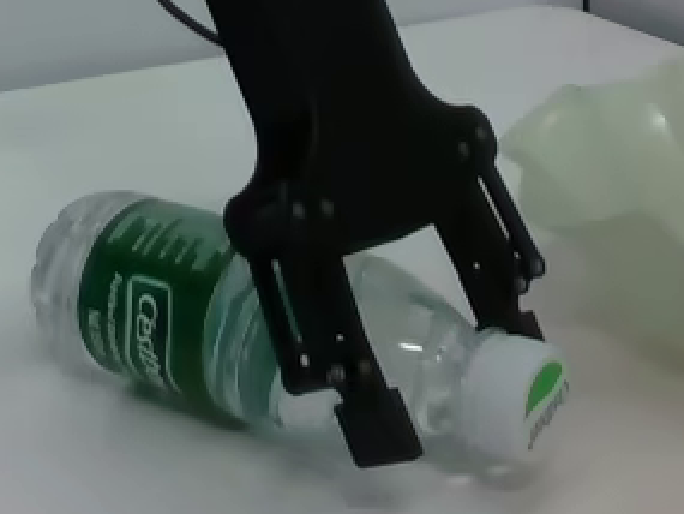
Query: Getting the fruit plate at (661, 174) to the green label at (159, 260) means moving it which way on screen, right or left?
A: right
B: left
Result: B
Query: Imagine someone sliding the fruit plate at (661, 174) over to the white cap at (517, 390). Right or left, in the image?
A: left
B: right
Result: A
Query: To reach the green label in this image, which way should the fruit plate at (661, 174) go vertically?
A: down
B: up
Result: A
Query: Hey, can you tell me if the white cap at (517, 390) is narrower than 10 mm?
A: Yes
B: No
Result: B
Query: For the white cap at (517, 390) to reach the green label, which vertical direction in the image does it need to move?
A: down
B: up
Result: B
